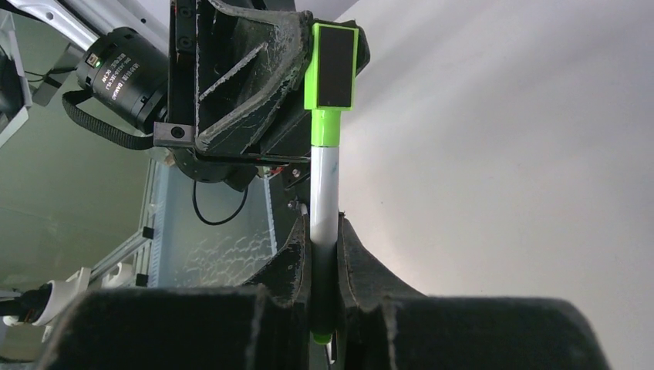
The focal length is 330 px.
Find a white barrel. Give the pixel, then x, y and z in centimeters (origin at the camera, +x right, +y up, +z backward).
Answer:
(324, 193), at (-0.2, -0.2, -10.5)

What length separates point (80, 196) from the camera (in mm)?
1506

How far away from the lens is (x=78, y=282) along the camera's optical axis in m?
0.863

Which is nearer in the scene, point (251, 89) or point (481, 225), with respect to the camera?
point (251, 89)

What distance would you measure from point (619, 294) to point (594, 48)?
0.260 meters

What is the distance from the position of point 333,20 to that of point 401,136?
0.433 m

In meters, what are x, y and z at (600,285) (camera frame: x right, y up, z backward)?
(0.231, -0.086, -0.281)

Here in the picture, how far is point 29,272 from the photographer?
1.624 metres

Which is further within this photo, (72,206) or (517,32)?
(72,206)

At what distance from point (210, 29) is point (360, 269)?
5.40 inches

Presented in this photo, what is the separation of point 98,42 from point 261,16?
14.1 cm

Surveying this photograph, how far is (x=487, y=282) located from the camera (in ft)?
1.094

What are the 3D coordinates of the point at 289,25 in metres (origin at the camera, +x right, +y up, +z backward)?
(-0.014, 0.056, -0.116)

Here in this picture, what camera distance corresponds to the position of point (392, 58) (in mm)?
550

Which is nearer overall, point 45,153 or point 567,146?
point 567,146

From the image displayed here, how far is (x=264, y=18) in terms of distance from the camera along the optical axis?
0.137 meters

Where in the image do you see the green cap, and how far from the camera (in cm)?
(332, 65), 9.5 cm

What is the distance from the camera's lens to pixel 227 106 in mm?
154

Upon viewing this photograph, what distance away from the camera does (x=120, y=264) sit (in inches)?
31.96
